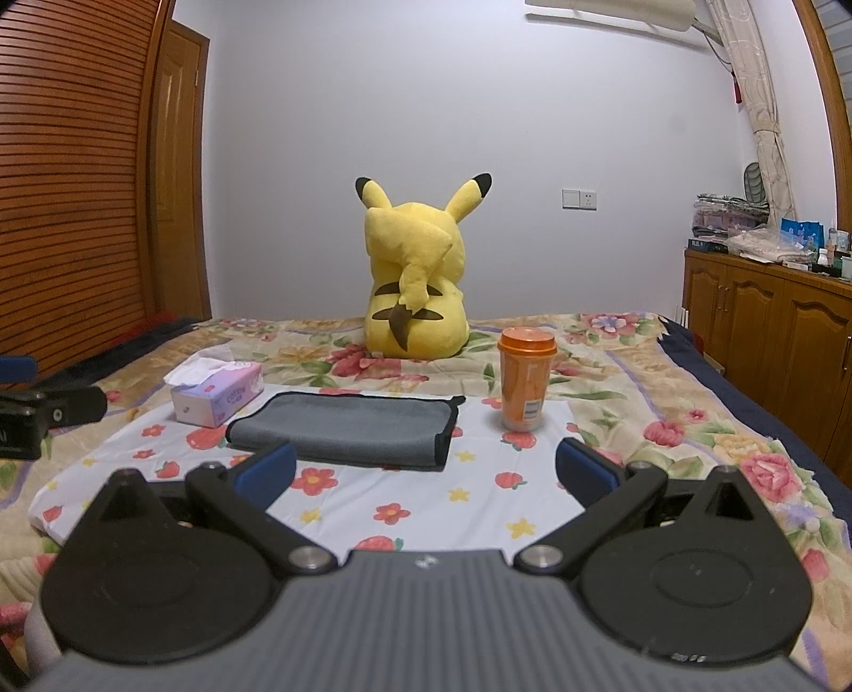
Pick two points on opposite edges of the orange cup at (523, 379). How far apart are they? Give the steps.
Actual span ≈ 6.6 cm
Edge pixels: (501, 379), (549, 379)
Apparent span = 549 − 501 = 48 px
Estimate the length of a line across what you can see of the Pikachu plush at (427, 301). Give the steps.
Actual span ≈ 35.4 cm
Edge pixels: (424, 204), (429, 359)
Apparent span = √((429 − 424)² + (359 − 204)²) = 155 px
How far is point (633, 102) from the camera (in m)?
1.460
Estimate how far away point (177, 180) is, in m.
1.586
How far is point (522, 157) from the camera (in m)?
1.634
